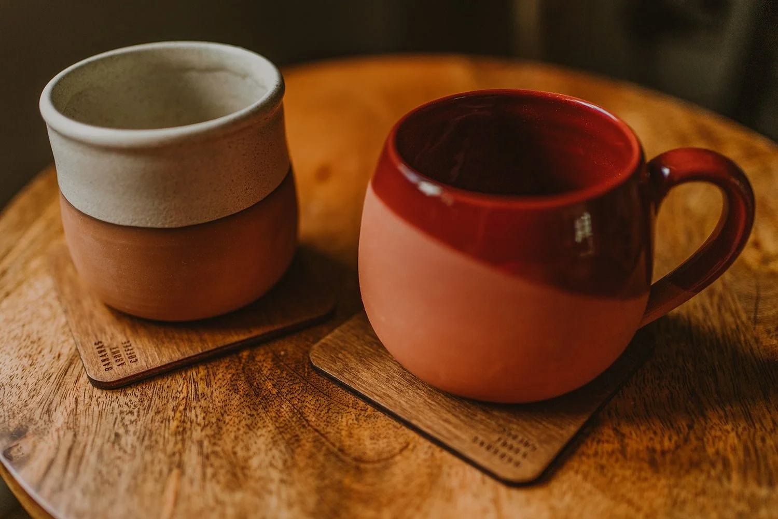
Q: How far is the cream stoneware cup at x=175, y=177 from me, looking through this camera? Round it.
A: Around 31 cm
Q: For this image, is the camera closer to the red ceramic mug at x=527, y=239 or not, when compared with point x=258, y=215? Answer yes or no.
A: Yes
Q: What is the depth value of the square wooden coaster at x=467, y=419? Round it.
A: Around 30 cm
